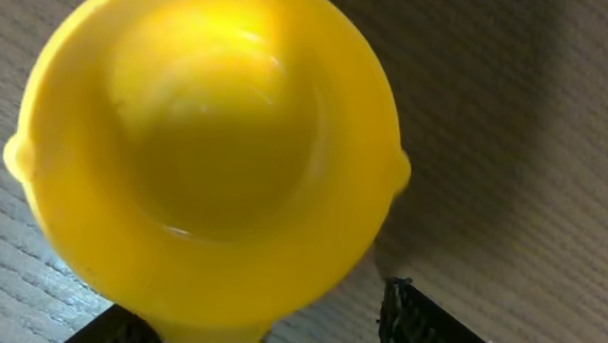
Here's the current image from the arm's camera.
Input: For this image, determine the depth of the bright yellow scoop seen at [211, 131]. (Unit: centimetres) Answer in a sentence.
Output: The photo places the bright yellow scoop seen at [211, 131] at a depth of 9.1 cm.
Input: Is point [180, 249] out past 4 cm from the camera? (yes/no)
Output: yes
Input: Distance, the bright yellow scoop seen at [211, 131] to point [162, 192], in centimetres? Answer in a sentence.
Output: The vector from the bright yellow scoop seen at [211, 131] to point [162, 192] has a length of 1.8 cm.
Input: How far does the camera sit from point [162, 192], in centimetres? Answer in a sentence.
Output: In this image, the depth of point [162, 192] is roughly 9.1 cm.
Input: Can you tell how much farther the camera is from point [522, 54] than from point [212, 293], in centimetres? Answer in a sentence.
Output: Point [522, 54] sits deeper in the scene than point [212, 293], by 2.1 cm.
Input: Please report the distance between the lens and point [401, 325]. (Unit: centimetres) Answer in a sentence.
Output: In camera coordinates, point [401, 325] has a depth of 9.4 cm.
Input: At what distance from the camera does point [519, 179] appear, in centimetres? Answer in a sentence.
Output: From the look of it, point [519, 179] is 11.1 cm from the camera.
